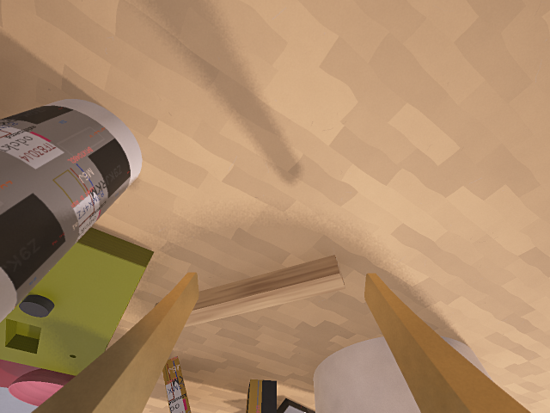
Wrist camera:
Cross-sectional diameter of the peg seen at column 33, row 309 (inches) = 0.8
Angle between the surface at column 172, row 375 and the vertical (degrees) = 0
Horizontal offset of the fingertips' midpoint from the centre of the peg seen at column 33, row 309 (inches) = 8.0
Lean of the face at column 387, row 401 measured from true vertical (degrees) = 2
